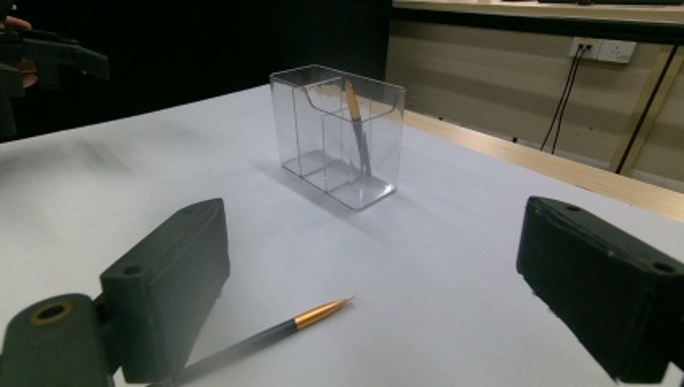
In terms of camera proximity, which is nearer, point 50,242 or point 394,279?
point 394,279

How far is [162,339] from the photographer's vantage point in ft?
0.204

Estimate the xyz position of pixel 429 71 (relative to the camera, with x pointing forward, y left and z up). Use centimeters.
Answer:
(164.2, -41.5, 56.8)

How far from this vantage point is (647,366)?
0.063 m

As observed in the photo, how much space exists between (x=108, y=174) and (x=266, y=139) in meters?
0.182

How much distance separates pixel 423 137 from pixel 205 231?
0.398 metres

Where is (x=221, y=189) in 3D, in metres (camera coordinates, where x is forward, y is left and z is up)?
(0.352, 0.120, 0.003)

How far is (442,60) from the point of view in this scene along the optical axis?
1.575 metres

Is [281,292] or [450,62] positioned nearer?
[281,292]

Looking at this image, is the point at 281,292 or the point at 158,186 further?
the point at 158,186

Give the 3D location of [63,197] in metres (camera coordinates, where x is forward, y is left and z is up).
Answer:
(0.347, 0.277, -0.005)

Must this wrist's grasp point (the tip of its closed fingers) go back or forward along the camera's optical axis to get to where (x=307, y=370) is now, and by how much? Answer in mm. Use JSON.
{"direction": "forward", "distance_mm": 77}

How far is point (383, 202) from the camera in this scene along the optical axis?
1.073 ft

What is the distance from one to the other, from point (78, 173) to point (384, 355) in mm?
388

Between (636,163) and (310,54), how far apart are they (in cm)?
123.6

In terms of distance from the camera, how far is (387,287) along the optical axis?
0.780ft

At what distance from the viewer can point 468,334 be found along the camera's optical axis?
20.5cm

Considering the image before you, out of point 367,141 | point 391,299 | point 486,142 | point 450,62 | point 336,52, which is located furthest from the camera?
point 450,62

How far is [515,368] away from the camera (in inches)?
7.35

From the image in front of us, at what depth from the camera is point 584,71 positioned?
119.9 cm

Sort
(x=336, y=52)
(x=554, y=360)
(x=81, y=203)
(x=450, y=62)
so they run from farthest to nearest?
(x=450, y=62) > (x=336, y=52) > (x=81, y=203) > (x=554, y=360)

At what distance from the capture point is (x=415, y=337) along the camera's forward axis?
8.05 inches

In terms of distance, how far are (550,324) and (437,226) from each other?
0.109m

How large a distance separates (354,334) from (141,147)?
1.251ft

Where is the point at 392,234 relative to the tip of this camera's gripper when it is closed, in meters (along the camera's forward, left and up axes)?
(0.173, -0.033, -0.027)

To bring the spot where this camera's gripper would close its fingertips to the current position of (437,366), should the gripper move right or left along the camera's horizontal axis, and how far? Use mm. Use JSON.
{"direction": "right", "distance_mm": 43}

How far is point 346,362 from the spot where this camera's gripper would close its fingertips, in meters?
0.118
